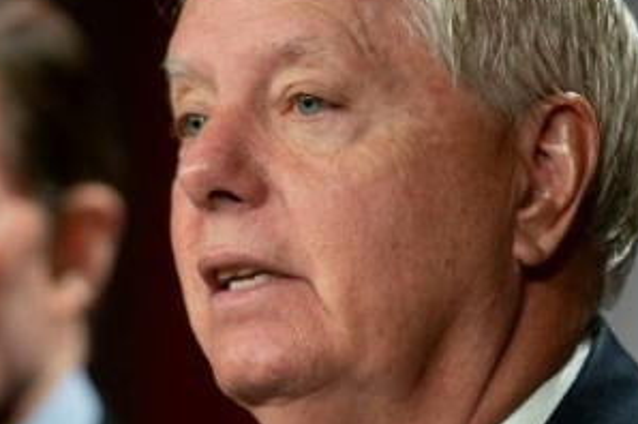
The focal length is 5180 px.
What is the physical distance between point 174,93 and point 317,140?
23 centimetres

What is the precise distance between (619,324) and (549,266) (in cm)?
301

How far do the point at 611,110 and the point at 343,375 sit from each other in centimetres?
30

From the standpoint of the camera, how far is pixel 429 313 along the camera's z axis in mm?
3696

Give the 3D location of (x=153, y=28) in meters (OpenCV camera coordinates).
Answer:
(-0.28, -0.30, 8.60)

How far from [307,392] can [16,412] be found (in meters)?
2.13

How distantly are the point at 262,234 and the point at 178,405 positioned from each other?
4.88m

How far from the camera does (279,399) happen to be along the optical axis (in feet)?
12.2

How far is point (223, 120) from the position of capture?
3.74 m

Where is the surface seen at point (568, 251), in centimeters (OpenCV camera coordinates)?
(18, 3, 380)

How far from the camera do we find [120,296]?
8652 mm

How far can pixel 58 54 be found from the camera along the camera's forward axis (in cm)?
611

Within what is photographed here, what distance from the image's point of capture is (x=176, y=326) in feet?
28.1

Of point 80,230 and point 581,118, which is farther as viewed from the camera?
point 80,230

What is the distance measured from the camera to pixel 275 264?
3674 millimetres

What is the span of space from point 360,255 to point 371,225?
0.07 feet

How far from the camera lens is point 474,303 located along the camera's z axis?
373 centimetres

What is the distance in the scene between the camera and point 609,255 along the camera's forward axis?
3.86 metres

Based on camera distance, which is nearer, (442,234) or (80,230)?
(442,234)

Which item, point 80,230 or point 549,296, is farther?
point 80,230

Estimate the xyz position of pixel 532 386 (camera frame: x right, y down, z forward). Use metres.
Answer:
(0.16, 0.13, 3.80)
